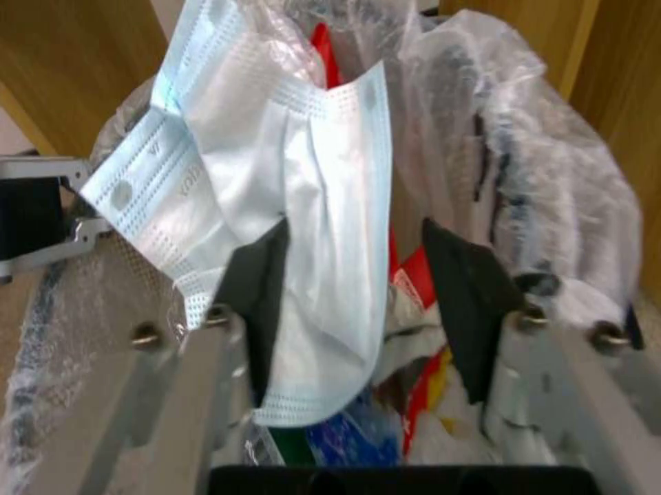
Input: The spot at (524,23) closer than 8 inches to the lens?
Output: no
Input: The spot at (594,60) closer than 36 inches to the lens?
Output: yes
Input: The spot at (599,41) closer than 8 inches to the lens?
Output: no
